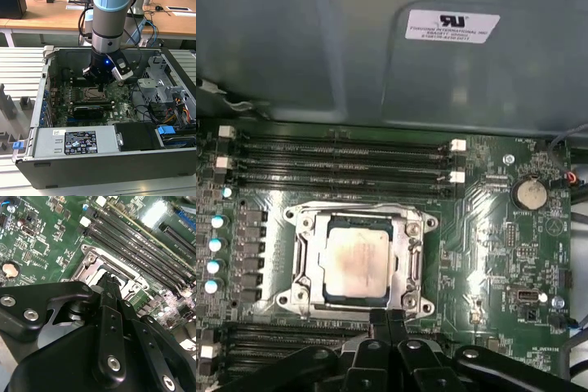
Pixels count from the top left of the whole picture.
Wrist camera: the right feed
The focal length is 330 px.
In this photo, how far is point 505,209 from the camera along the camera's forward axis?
226 mm

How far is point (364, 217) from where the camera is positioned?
211 millimetres

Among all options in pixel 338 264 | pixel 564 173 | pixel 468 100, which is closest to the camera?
pixel 468 100

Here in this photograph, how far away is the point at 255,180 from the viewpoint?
0.208m

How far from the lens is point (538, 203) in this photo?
0.222m

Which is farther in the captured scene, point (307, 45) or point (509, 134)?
point (509, 134)

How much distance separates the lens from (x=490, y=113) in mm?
198

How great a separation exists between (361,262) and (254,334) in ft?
0.272

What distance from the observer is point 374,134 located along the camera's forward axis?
0.220 m

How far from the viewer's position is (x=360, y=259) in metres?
0.204

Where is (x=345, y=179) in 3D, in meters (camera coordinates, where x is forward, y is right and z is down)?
(0.215, -0.031, -0.011)

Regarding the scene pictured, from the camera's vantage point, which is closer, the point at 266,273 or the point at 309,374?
the point at 309,374

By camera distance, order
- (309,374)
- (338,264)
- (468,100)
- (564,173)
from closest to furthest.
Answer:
(309,374) < (468,100) < (338,264) < (564,173)

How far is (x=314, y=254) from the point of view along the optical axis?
0.204 metres

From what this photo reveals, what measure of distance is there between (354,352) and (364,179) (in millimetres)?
124

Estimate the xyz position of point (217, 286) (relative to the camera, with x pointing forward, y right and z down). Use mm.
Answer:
(195, -110, 57)

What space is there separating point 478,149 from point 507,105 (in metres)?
0.047

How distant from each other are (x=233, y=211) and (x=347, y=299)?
0.095m

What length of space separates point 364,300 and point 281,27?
159 millimetres

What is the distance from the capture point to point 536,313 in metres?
0.220

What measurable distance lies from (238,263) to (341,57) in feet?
0.477

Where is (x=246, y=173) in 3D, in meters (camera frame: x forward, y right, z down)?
(0.208, -0.096, -0.015)
